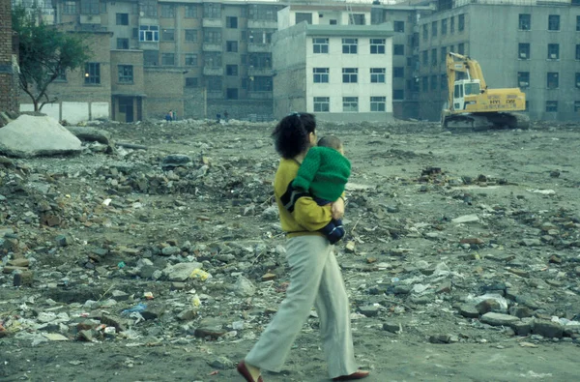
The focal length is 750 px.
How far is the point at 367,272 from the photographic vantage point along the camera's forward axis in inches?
334

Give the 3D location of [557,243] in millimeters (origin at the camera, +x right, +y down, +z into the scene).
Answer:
(3499, 683, 9875)

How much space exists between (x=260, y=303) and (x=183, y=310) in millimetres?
797

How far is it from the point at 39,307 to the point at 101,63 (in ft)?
179

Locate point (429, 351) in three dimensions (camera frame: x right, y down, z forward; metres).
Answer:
(1.01, 1.16, 5.46)

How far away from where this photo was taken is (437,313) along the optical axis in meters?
6.54

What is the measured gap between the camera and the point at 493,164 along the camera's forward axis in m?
21.7

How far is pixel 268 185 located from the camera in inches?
574

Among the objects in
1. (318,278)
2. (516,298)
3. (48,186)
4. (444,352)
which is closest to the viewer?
(318,278)

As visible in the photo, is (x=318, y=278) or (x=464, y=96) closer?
(x=318, y=278)

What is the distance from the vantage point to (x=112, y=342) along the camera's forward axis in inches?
226

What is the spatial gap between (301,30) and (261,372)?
62.1m

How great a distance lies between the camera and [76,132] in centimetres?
2150

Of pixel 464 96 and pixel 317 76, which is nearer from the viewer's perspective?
pixel 464 96

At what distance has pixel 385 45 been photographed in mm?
65062

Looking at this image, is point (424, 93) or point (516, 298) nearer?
point (516, 298)

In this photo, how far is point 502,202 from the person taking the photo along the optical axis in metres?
13.8

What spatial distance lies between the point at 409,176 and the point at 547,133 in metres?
18.8

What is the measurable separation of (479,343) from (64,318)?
11.5 ft

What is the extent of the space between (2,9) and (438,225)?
1805 cm

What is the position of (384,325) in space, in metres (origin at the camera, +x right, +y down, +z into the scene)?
(0.76, 1.08, 6.08)

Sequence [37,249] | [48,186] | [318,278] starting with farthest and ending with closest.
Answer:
[48,186] > [37,249] > [318,278]

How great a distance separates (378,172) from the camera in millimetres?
19672
